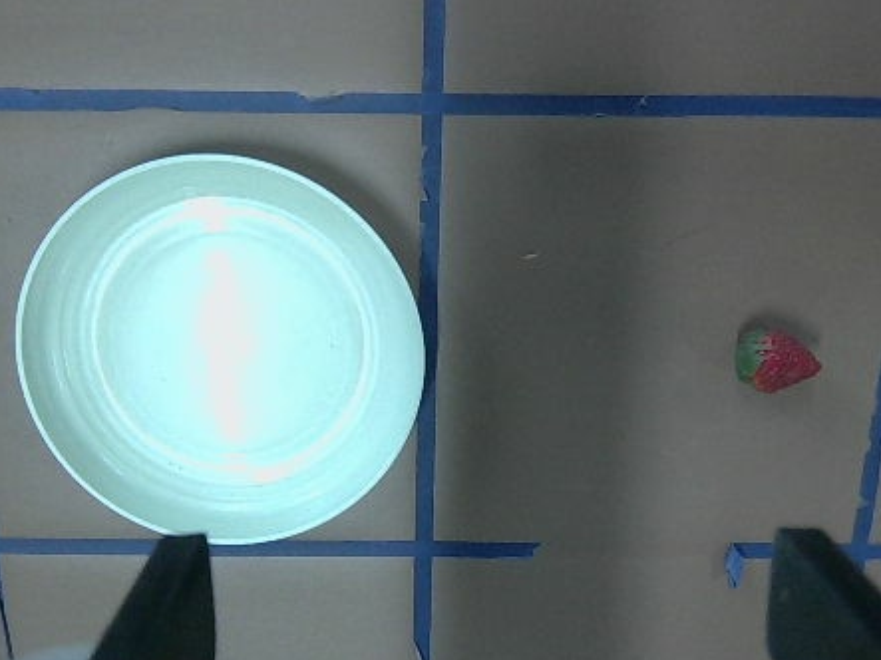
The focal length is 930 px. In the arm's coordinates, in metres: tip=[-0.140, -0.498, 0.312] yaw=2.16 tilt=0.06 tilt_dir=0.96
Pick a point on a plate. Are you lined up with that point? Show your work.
Plate: at (221, 334)
Spot straight below the gripper: (446, 248)
Error right in the picture ~ -0.113 m
Error up in the picture ~ -0.041 m
Picture right, in the arm's axes = (cos(yaw), sin(yaw)) = (cos(2.16), sin(2.16)) = (-0.556, 0.831)
Picture up, in the arm's axes = (-sin(yaw), cos(yaw)) = (-0.831, -0.556)
Move = error right * picture right + error up * picture up = -0.113 * (-0.556, 0.831) + (-0.041) * (-0.831, -0.556) = (0.097, -0.071) m
New position = tip + move = (-0.140, -0.498) + (0.097, -0.071) = (-0.043, -0.569) m
Distance to move = sqrt(0.097**2 + (-0.071)**2) = 0.120 m
Lined up (within 0.02 m)? 0.120 >= 0.02, so no
